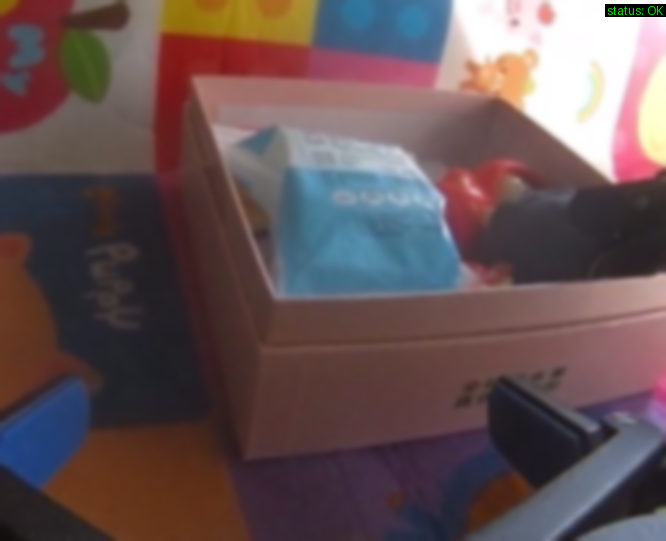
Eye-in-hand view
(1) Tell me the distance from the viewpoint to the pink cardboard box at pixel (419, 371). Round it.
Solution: 8 in
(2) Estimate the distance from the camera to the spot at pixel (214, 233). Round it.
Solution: 10 in
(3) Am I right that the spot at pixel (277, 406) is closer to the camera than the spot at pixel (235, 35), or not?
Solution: Yes
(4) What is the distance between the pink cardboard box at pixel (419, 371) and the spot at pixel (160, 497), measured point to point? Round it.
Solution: 4 in
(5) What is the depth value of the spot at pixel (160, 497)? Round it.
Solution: 7 in
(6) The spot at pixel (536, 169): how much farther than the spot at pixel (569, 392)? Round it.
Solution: 5 in
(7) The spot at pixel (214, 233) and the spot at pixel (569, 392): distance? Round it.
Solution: 6 in
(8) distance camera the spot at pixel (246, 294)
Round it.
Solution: 8 in
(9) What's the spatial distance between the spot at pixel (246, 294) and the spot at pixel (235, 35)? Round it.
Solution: 9 in
